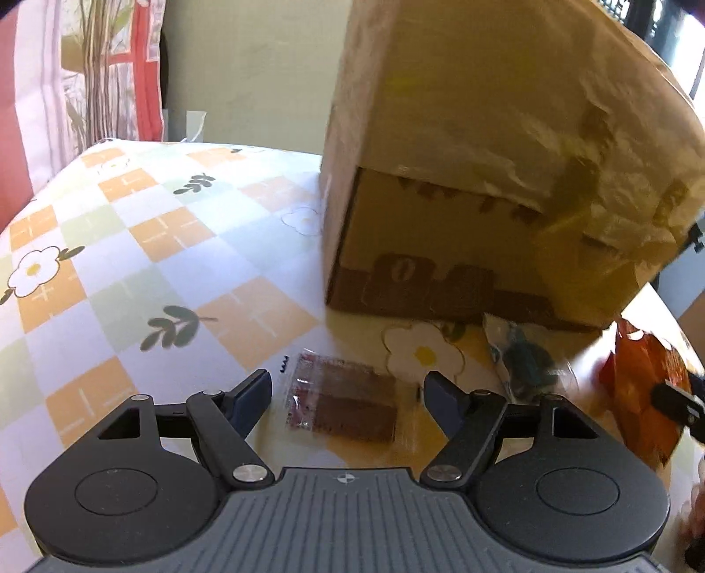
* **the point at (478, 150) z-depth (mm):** 131
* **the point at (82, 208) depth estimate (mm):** 226
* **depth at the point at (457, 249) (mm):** 174
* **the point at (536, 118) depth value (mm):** 116
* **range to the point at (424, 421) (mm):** 170
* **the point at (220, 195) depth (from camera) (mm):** 276
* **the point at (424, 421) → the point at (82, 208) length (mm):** 332
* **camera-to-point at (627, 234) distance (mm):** 159
